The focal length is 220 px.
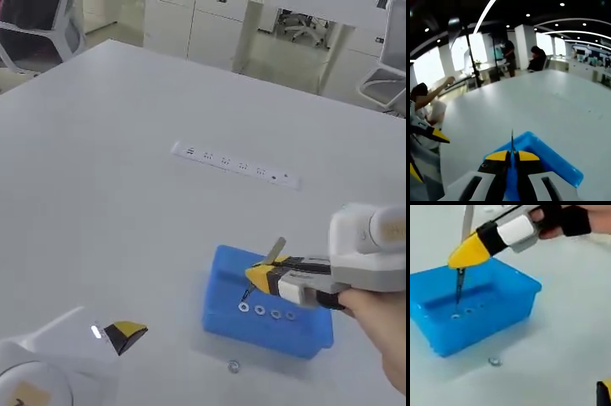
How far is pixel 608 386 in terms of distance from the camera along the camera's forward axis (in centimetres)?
9.7

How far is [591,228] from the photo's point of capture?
0.229 m

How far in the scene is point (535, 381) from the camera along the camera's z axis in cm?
23.7

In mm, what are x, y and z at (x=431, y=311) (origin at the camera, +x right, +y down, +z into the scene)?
(-114, 10, 301)

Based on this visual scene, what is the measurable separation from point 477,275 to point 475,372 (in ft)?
0.586

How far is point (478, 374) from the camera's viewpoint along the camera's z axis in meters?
0.234

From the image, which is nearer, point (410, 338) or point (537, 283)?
point (410, 338)

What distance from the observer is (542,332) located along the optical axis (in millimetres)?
307

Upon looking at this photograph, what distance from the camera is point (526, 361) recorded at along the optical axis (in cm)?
26.0

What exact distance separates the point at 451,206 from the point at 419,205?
6.41 inches

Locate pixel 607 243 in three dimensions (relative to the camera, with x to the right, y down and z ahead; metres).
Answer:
(0.371, -0.223, 0.748)

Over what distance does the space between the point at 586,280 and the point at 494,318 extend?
0.933 ft

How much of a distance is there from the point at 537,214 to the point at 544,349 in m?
0.168

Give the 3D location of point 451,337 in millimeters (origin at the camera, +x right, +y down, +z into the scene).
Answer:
(-63, 36, 233)

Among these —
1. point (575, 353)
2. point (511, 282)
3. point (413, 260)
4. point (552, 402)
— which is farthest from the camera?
point (413, 260)

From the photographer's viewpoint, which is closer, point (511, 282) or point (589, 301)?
point (511, 282)

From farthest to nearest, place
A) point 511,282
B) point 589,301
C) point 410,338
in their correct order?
1. point 589,301
2. point 511,282
3. point 410,338

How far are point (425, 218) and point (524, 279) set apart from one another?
582 mm

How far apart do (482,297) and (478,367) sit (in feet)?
0.461

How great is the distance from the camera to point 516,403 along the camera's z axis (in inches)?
8.27

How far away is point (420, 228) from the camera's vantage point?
61.9 centimetres

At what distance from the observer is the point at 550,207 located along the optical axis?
0.190 meters
